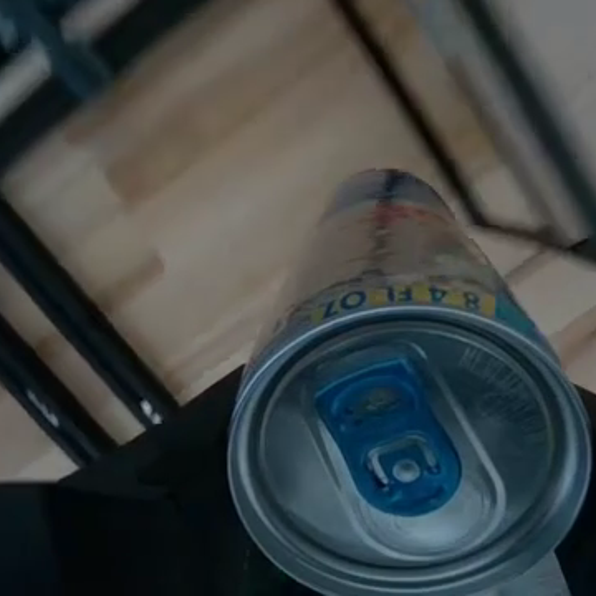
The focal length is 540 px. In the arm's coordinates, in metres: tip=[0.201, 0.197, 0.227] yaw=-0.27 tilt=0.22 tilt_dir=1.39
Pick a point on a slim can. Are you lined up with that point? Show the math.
Slim can: at (403, 421)
Spot straight below the gripper: (402, 397)
Gap right in the picture ≈ -0.003 m
Gap up in the picture ≈ 0.006 m (measured in the arm's xy plane; from this camera angle, the point appears below the landing spot)
Picture right, in the arm's axes = (cos(yaw), sin(yaw)) = (cos(-0.27), sin(-0.27)) = (0.964, -0.267)
Picture up, in the arm's axes = (-sin(yaw), cos(yaw)) = (0.267, 0.964)
Move = gap right × picture right + gap up × picture up = -0.003 × (0.964, -0.267) + 0.006 × (0.267, 0.964) = (-0.001, 0.007) m
Goal = tip + move = (0.201, 0.197) + (-0.001, 0.007) = (0.200, 0.204) m
Length of the move = √((-0.001)² + 0.007²) = 0.007 m
Lined up (within 0.02 m)? 0.007 < 0.02, so yes
